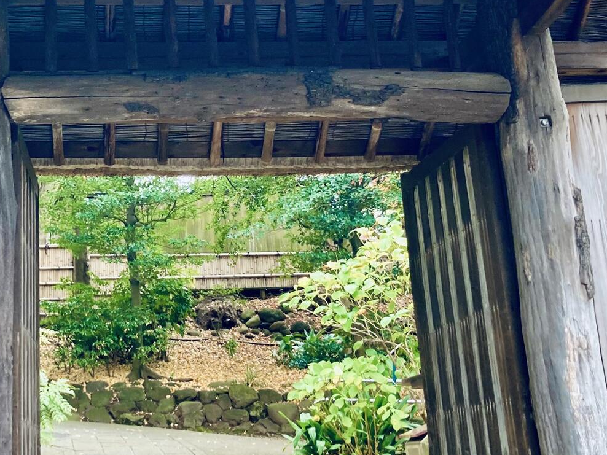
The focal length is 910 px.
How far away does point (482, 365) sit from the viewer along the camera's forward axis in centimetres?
466

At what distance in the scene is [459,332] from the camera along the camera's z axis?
491cm

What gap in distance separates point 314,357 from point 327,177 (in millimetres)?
2408

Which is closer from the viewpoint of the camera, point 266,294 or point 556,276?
point 556,276

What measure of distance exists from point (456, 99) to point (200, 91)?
115cm

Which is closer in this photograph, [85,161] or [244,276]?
[85,161]

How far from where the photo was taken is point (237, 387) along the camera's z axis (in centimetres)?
1224

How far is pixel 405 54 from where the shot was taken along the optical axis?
449 centimetres

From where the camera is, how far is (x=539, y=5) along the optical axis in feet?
13.1

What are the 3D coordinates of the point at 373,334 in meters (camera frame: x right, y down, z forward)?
(0.70, 1.09, 9.65)

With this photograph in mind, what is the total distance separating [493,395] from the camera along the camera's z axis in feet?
14.9

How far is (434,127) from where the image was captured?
5.05 metres

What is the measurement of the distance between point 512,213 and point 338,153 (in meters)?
1.14

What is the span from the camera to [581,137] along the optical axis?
4280 mm

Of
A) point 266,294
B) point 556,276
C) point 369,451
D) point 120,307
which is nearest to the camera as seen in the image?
point 556,276

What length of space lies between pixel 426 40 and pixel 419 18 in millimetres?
115

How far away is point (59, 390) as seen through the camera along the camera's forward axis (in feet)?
22.1

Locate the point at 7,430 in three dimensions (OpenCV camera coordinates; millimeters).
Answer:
(-1136, 780, 3453)

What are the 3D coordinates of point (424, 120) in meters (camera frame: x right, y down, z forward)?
(0.53, -0.48, 4.13)

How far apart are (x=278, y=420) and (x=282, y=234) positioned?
4.18 meters

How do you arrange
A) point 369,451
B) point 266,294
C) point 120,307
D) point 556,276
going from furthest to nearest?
point 266,294 → point 120,307 → point 369,451 → point 556,276

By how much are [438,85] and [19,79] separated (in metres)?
1.84

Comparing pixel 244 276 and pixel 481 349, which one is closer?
pixel 481 349
